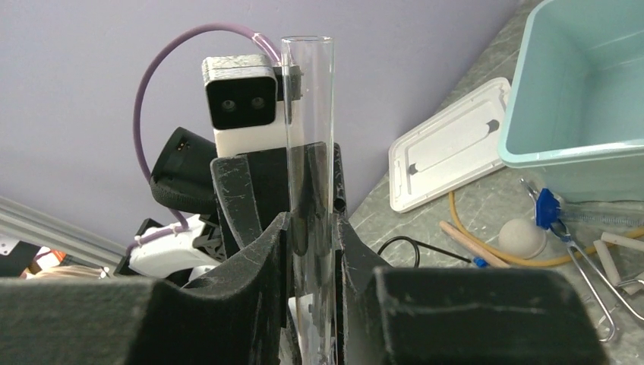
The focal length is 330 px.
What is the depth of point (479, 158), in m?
0.606
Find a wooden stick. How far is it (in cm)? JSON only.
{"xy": [468, 243], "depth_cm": 52.4}
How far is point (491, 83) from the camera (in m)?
0.670
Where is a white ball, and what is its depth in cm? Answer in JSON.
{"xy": [522, 236], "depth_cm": 46.8}
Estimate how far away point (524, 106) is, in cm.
43.0
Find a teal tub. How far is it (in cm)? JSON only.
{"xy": [573, 125], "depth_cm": 49.1}
